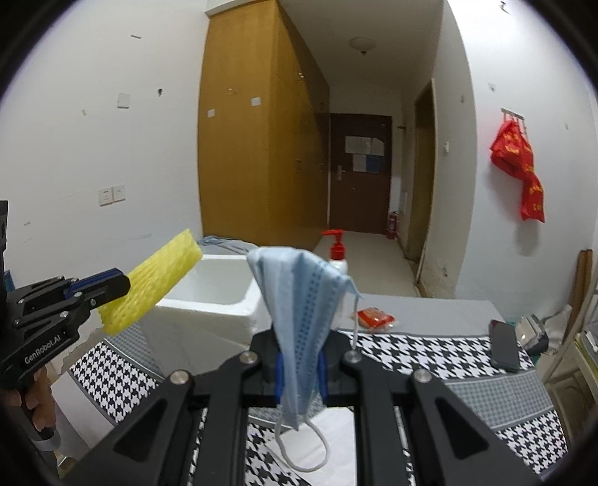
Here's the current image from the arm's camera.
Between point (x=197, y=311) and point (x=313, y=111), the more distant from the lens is point (x=313, y=111).
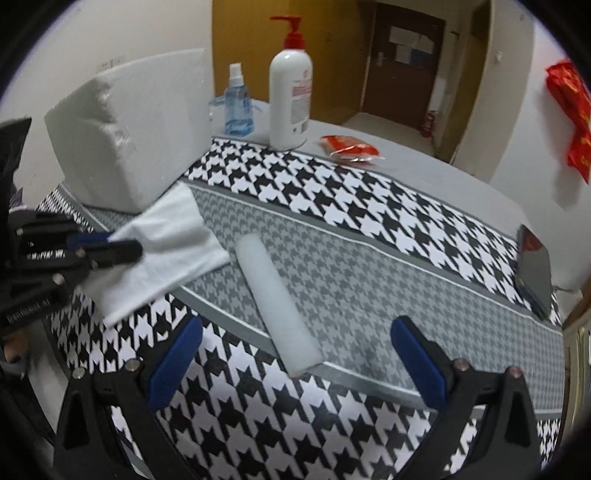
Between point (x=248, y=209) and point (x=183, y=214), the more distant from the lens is point (x=248, y=209).
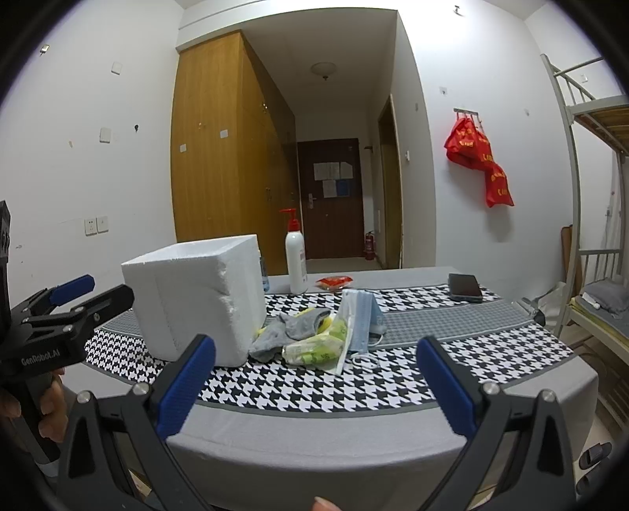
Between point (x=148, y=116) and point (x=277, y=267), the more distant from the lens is point (x=277, y=267).
